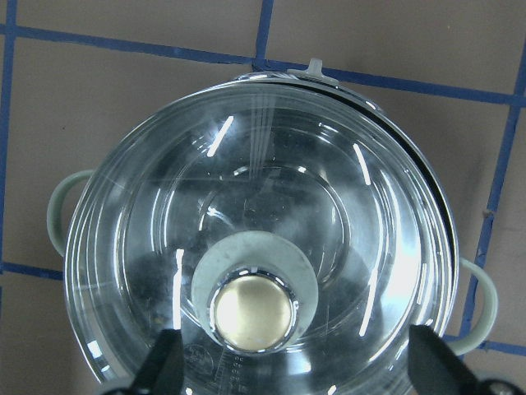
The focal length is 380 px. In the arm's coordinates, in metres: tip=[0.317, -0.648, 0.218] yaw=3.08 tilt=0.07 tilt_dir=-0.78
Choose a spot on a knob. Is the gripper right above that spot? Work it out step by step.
Knob: at (254, 309)
Spot straight below the gripper: (292, 314)
Error right in the image ~ -0.018 m
Error up in the image ~ 0.003 m
Image right, in the arm's axes = (cos(yaw), sin(yaw)) = (cos(3.08), sin(3.08)) = (-0.998, 0.062)
Image up, in the arm's axes = (-sin(yaw), cos(yaw)) = (-0.062, -0.998)
Move = error right * image right + error up * image up = -0.018 * (-0.998, 0.062) + 0.003 * (-0.062, -0.998) = (0.018, -0.004) m
Target = tip + move = (0.317, -0.648) + (0.018, -0.004) = (0.335, -0.652) m
Length of the move = sqrt(0.018**2 + (-0.004)**2) = 0.018 m
Lined up (within 0.02 m)? 0.018 < 0.02, so yes
